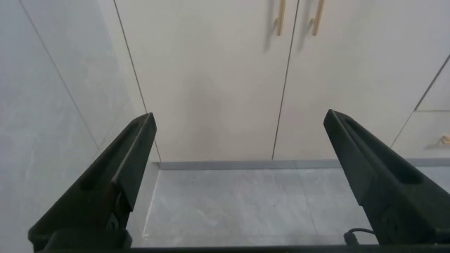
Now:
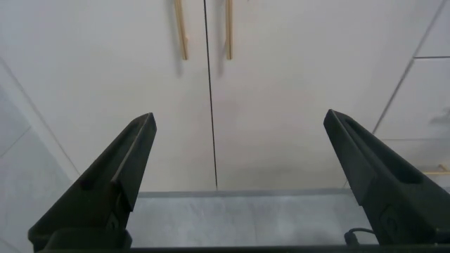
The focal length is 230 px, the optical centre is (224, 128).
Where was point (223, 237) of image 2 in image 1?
[276, 199]
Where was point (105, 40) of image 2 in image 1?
[217, 19]
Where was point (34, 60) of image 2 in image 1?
[155, 36]
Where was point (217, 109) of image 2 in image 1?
[290, 80]
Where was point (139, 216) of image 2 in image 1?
[199, 183]
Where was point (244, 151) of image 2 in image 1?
[302, 118]
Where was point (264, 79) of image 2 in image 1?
[332, 53]
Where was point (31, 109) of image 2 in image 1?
[134, 81]
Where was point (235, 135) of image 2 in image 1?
[298, 104]
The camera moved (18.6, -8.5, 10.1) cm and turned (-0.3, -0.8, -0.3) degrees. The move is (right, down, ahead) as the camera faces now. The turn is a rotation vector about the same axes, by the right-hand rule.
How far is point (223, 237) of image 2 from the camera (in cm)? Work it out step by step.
In image 1: (276, 199)
Lens distortion: small
Corrected for the turn = (276, 199) rotated by (0.3, 0.8, 0.3) degrees = (279, 198)
Shift in x = 279 − 223 = 56 px
Pixels from centre = 279 − 224 = 55 px
Depth = (focal length × move right − pixels from centre × move ahead) ÷ shift = (230 × 18.6 − 55 × 10.1) ÷ 56 = (4278 − 555.5) ÷ 56 = 3722.5 ÷ 56 = 66.5 cm
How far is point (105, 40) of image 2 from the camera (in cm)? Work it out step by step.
In image 1: (217, 19)
Lens distortion: small
Corrected for the turn = (217, 19) rotated by (0.3, 0.8, 0.3) degrees = (221, 18)
Shift in x = 221 − 105 = 116 px
Pixels from centre = 221 − 224 = -3 px
Depth = (focal length × move right − pixels from centre × move ahead) ÷ shift = (230 × 18.6 − (-3) × 10.1) ÷ 116 = (4278 − (-30.3)) ÷ 116 = 4308.3 ÷ 116 = 37.1 cm
